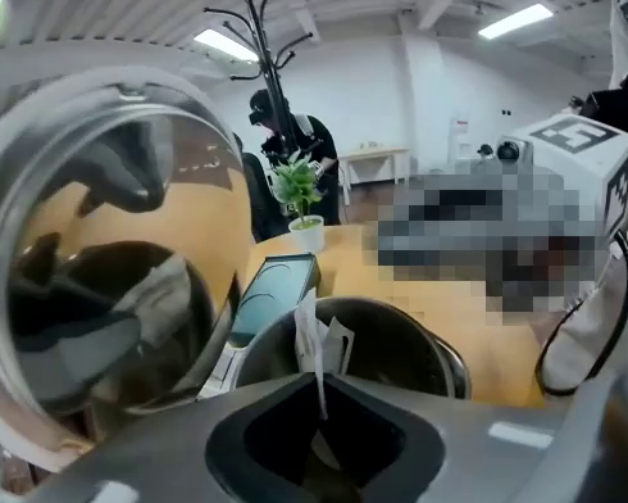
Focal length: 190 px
range to the spot at 391,289 = 0.440 m
farther of the spot at 359,177 and the spot at 351,229 = The spot at 359,177
foreground pick, the spot at 391,293 vs the spot at 429,128 = The spot at 391,293
the spot at 369,284 z distance from camera = 0.469 m
the spot at 341,252 camera depth = 0.615 m
the spot at 429,128 → the spot at 391,293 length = 3.554 m
